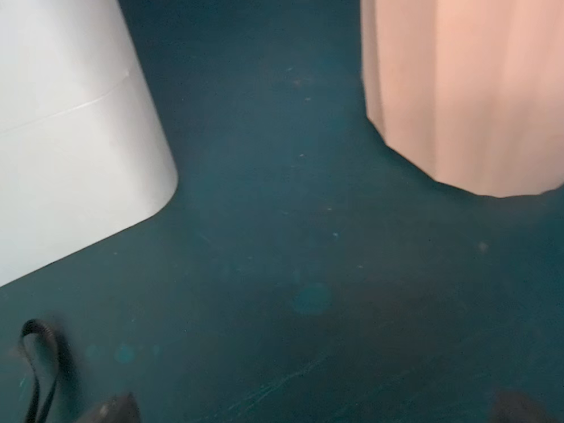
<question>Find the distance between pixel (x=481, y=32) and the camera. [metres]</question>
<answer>0.134m</answer>
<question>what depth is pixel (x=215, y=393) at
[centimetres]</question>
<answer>16.5cm</answer>
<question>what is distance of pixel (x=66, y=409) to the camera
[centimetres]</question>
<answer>16.3cm</answer>
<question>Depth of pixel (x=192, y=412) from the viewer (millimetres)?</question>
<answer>162mm</answer>
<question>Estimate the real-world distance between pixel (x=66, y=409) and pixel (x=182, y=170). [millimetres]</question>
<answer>122mm</answer>
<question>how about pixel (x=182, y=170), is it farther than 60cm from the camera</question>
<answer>nope</answer>
